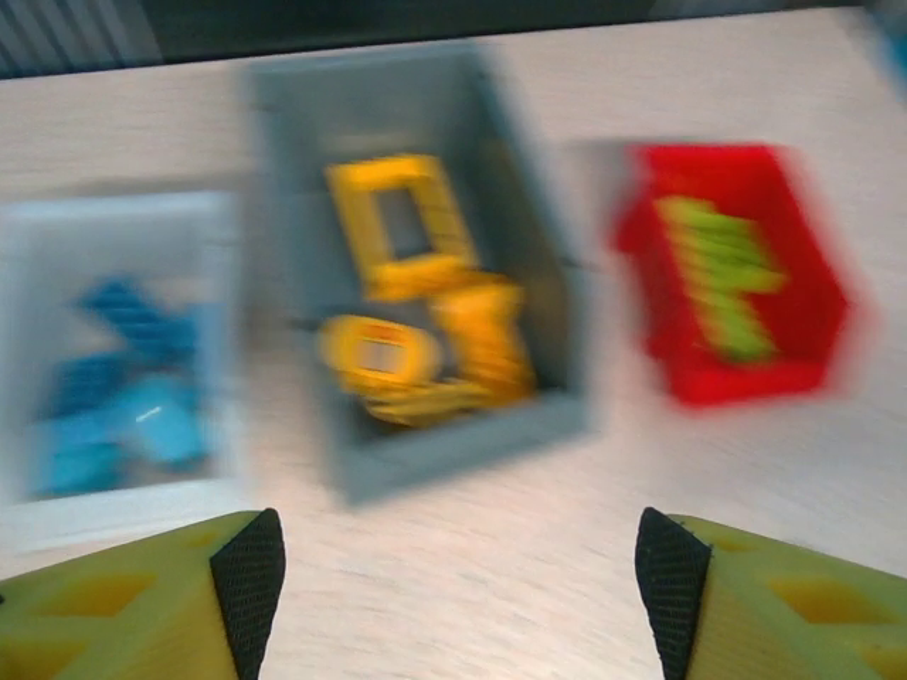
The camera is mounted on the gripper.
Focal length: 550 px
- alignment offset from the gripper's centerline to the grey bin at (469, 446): right by 0.4 cm, down by 11.6 cm
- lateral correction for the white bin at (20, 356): left
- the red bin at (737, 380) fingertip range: 31.5 cm
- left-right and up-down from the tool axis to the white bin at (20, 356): left by 22.8 cm, down by 6.3 cm
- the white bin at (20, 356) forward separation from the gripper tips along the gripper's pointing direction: 17.5 cm
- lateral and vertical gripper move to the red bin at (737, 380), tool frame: right by 17.6 cm, down by 11.0 cm
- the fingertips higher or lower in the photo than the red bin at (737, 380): lower
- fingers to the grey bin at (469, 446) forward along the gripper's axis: 17.4 cm
